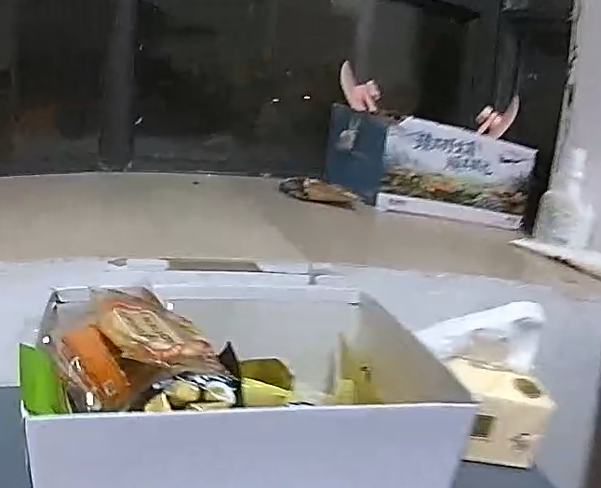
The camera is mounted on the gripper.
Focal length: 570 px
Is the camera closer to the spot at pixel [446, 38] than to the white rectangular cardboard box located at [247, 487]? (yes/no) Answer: no
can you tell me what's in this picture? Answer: an open white box with some wrapped snacks in it sits in front of a window ledge, with a printed box and a bottle on the ledge and a cream-colored box off to the right.
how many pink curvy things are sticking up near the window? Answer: there are two of them.
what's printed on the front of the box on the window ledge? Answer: it has a colorful landscape-like picture with some blue lettering over a pale sky.
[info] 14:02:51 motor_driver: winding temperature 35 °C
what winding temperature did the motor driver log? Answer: 35 °c
